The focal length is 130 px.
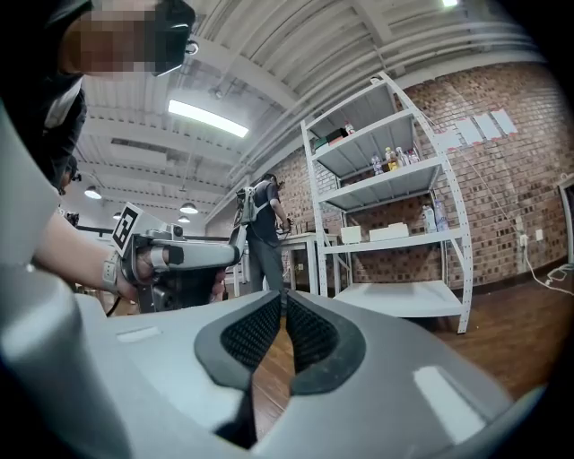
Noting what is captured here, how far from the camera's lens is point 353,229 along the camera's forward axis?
3.009 ft

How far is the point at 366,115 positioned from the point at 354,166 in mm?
537

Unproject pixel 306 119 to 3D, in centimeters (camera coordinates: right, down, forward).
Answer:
(31.3, -167.4, 179.4)

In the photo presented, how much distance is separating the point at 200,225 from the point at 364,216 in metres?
5.981

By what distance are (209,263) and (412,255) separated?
1.461 m

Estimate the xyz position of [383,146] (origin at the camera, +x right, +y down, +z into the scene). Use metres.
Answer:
(0.851, -0.702, 0.940)

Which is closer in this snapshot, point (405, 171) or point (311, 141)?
point (405, 171)

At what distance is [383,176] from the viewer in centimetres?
69.8

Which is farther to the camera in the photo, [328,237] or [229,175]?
[229,175]

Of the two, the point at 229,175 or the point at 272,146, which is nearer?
the point at 272,146

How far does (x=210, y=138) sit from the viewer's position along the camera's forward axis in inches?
86.34

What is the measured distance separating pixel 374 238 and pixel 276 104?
90.04 inches

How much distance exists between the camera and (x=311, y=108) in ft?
5.057

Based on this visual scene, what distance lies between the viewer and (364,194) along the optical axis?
1.012 metres

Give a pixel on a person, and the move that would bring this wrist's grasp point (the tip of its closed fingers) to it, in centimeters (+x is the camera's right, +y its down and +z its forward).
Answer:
[261, 234], offset (-22.8, 2.1, 116.4)

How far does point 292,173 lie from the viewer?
7.061 feet

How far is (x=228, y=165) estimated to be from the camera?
10.323 feet

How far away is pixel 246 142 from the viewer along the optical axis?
2482 mm
